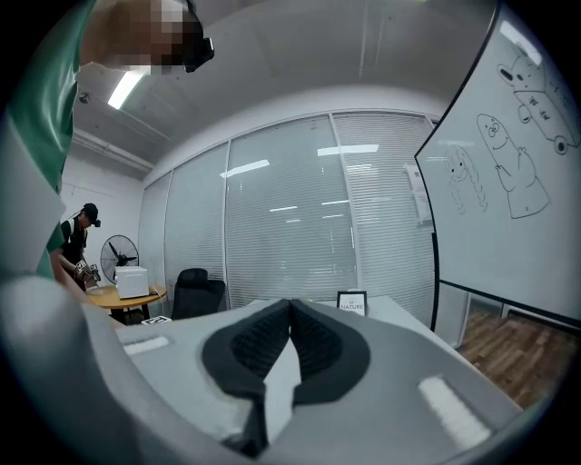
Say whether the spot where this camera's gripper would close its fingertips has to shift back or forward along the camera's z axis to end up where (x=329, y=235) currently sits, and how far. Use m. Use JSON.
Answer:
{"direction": "forward", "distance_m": 0.879}

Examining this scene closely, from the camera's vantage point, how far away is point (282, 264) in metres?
1.043

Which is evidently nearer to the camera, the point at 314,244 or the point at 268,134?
the point at 314,244

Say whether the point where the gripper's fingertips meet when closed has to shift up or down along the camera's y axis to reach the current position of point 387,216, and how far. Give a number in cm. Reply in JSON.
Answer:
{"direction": "up", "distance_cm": 16.7}

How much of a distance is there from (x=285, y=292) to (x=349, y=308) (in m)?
0.544

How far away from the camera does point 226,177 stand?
1.264 m

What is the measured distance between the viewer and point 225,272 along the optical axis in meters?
1.143

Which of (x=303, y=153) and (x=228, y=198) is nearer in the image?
(x=303, y=153)

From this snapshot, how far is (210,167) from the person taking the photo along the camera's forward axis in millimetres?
1349

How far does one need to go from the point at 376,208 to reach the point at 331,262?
0.532 meters

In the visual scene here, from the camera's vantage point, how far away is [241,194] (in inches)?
47.11

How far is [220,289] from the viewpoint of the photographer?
41.64 inches

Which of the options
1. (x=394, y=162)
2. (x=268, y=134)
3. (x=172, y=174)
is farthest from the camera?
(x=172, y=174)

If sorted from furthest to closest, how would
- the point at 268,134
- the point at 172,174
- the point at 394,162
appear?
the point at 172,174 → the point at 268,134 → the point at 394,162

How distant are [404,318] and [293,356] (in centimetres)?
55.5

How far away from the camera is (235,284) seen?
1117mm

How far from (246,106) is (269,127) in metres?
0.655

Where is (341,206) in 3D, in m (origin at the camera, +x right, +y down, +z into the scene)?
(0.377, -0.189, 0.988)

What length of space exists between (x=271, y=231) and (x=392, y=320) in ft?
3.208

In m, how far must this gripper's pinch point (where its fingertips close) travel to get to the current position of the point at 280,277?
0.983

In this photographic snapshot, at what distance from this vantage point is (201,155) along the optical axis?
1.425 meters

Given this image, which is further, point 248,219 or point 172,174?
point 172,174

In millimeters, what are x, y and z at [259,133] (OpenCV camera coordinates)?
(-342, -1031, 1248)

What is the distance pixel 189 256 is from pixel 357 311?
1602 millimetres

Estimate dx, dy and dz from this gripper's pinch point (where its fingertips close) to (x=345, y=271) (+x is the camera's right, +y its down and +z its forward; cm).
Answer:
(39.5, 23.2, 82.7)

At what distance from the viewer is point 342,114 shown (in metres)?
1.073

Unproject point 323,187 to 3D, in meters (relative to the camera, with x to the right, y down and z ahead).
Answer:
(0.251, -0.347, 1.034)
